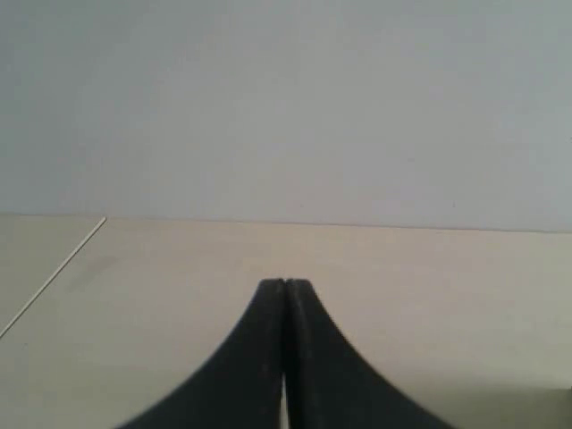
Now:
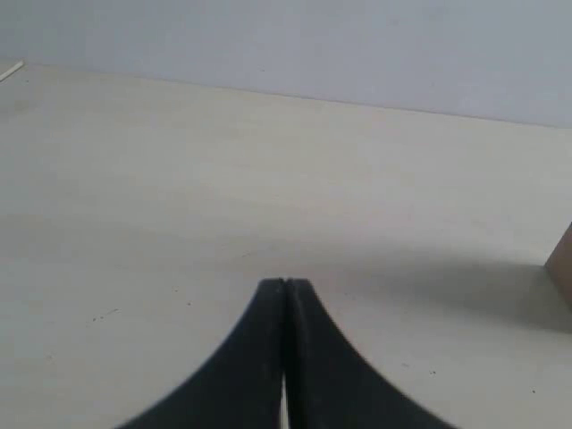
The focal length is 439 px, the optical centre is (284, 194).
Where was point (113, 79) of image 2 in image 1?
[178, 225]
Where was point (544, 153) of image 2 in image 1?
[568, 264]
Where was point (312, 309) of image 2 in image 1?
on the gripper
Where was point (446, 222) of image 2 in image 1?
[477, 348]
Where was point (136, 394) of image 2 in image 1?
out of view
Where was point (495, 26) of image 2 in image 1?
[501, 155]
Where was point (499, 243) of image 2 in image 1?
[527, 367]
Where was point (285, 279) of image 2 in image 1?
on the gripper
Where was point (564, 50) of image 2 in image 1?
[570, 168]
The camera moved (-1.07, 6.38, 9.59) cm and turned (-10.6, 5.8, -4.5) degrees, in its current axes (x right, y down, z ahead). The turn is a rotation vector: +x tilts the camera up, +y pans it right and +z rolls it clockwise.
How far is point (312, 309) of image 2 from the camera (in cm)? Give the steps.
Same point in image 1: it moves with the camera, so can't triangulate
Depth ~ 9.7 cm
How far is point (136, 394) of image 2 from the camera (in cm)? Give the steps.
Same point in image 1: out of view, so can't triangulate
Depth ~ 27.3 cm
